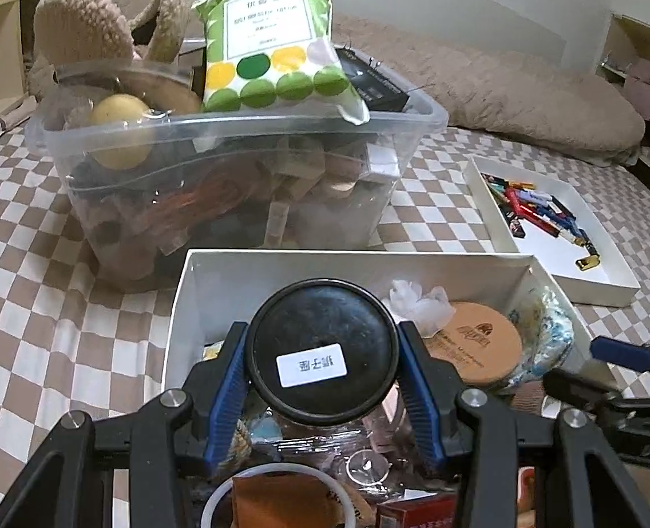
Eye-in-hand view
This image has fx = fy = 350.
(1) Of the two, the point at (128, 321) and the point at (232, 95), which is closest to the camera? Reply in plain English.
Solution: The closer one is the point at (232, 95).
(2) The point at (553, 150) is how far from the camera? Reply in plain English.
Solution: Somewhere near 84.2 centimeters.
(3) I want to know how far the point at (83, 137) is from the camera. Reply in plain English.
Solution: Roughly 17.9 centimeters from the viewpoint.
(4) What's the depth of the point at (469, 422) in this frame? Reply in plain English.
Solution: Somewhere near 7.2 centimeters.
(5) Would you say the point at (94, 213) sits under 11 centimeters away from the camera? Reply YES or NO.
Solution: NO.
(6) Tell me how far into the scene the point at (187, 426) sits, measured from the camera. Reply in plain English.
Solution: The camera is 7.2 centimeters from the point at (187, 426).
